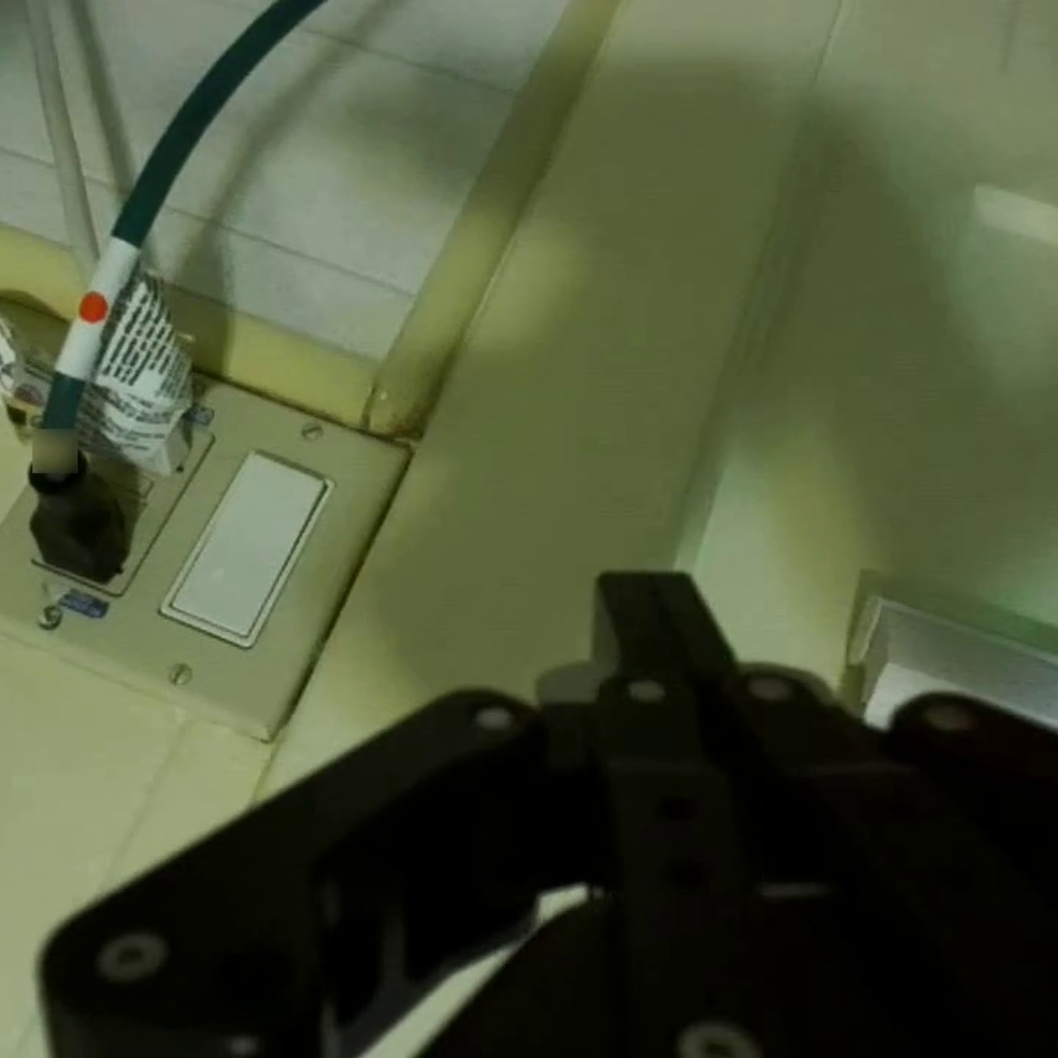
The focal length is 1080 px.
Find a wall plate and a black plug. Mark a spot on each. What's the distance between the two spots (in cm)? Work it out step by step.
Wall plate: pixel (235, 681), depth ~ 33.3 cm
Black plug: pixel (78, 526), depth ~ 31.9 cm
Difference across the image ~ 6.5 cm
Depth difference = 33.3 - 31.9 = 1.4 cm
Total distance = sqrt(difference across the image**2 + depth difference**2) = sqrt(6.5**2 + 1.4**2) = 6.6 cm
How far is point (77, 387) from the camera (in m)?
0.288
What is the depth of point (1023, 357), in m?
0.543
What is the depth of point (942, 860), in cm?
9.1
